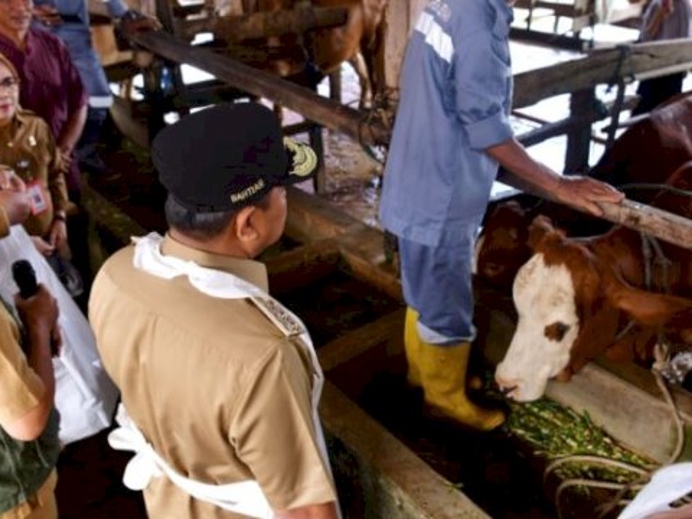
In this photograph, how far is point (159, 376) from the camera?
1.57 m

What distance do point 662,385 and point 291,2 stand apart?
5.84 m

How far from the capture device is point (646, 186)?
3124 mm

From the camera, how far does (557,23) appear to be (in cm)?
1093

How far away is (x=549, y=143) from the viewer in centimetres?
795

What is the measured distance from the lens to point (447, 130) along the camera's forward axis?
264cm

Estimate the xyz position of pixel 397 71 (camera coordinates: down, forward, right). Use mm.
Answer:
(-902, 3381, 246)

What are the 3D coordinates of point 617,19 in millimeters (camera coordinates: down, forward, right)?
(-3298, 9635, 3735)

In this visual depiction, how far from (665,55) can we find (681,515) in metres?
4.12

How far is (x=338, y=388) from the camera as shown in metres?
3.26

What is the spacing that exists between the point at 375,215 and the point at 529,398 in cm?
360

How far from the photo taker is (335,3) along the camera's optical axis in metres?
7.60

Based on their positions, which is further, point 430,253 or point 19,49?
point 19,49

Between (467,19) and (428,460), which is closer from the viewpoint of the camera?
(467,19)

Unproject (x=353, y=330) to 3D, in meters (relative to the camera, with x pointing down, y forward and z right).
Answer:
(0.37, 3.68, 0.04)

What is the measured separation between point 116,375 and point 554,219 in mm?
2788

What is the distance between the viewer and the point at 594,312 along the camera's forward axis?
2979mm

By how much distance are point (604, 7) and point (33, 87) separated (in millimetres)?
7114

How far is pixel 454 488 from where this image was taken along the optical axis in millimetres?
2589

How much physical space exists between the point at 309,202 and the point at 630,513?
3914 mm

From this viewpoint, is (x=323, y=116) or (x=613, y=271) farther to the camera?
(x=323, y=116)

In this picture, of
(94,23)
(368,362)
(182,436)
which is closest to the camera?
(182,436)

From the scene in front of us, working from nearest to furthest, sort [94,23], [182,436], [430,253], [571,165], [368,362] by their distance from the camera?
1. [182,436]
2. [430,253]
3. [368,362]
4. [571,165]
5. [94,23]
